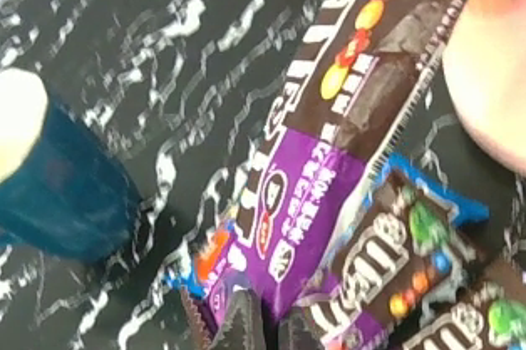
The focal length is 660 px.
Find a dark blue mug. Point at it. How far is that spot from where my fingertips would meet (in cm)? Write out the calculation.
Where the fingertips would meet: pixel (273, 319), depth ≈ 14.9 cm
Dark blue mug: pixel (12, 159), depth ≈ 33.7 cm
Forward = object depth - fingertip depth = 33.7 - 14.9 = 18.8 cm
Right of the fingertips ≈ -13.7 cm
Down from the fingertips ≈ -5.7 cm
Distance = √(forward² + right² + down²) = √(18.8² + (-13.7)² + (-5.7)²) = 24.0 cm
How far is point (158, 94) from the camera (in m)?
0.49
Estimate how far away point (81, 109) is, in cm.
51.5
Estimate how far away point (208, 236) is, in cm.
40.9
